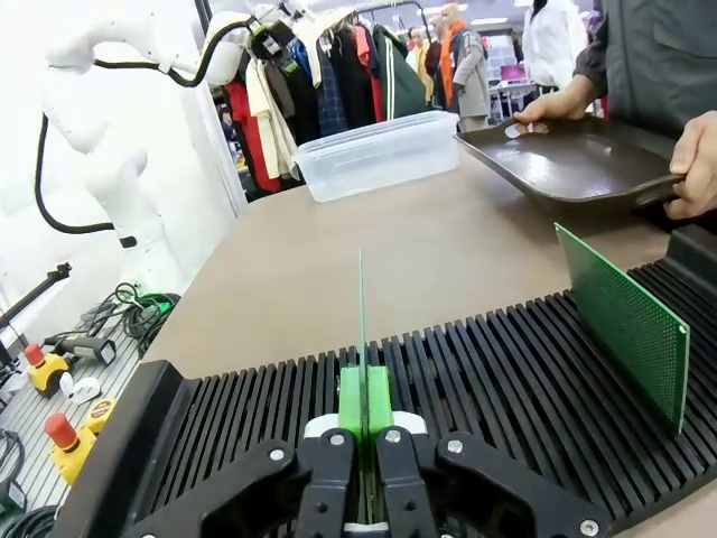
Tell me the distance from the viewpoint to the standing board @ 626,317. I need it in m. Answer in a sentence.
The distance between the lens and the standing board @ 626,317 is 0.17 metres.
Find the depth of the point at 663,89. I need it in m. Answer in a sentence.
Measured from the camera, the point at 663,89 is 0.37 metres away.
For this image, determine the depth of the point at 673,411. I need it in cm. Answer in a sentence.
The point at 673,411 appears at a camera distance of 15 centimetres.
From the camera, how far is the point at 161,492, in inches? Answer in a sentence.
The point at 161,492 is at a depth of 8 inches.
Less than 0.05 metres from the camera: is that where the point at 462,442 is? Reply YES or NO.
NO
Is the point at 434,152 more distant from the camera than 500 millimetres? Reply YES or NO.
YES
